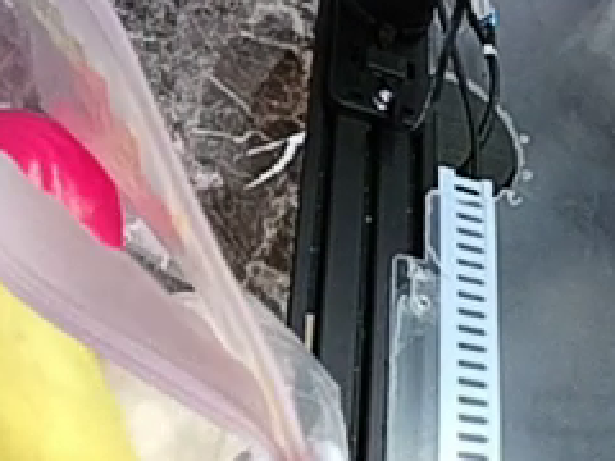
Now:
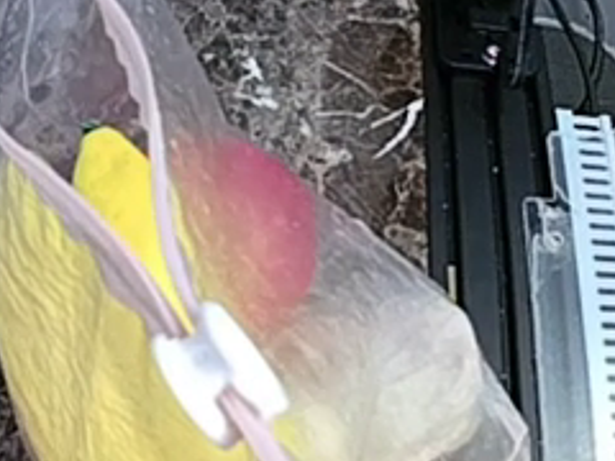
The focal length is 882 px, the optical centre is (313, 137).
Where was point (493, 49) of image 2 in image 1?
[385, 94]
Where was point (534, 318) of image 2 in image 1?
[389, 382]
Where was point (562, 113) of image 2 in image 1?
[445, 172]
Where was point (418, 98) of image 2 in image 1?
[300, 131]
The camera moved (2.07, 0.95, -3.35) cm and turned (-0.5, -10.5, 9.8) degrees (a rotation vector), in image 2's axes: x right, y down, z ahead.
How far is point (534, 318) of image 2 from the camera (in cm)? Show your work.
In image 1: (389, 382)
Lens distortion: too large to triangulate
Depth: about 47.2 cm
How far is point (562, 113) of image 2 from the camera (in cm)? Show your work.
In image 1: (445, 172)
Lens distortion: too large to triangulate
Depth: about 56.4 cm
